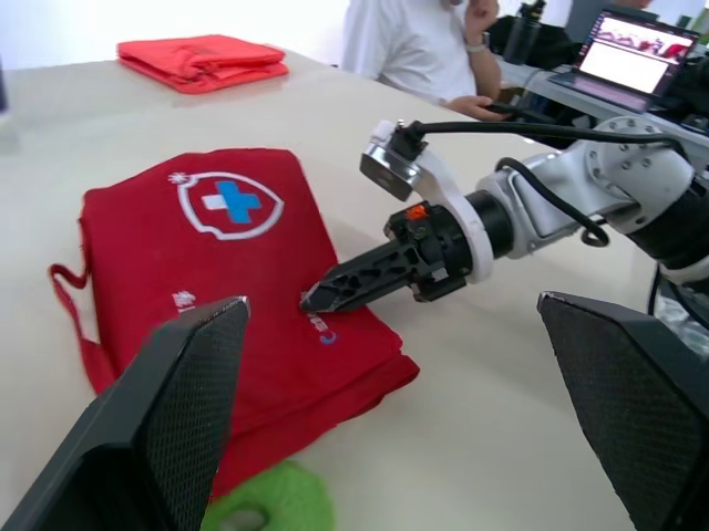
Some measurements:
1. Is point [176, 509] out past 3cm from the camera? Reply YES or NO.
YES
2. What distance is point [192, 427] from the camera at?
7.1cm
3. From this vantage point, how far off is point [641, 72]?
141.5cm
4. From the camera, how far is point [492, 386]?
28.5cm
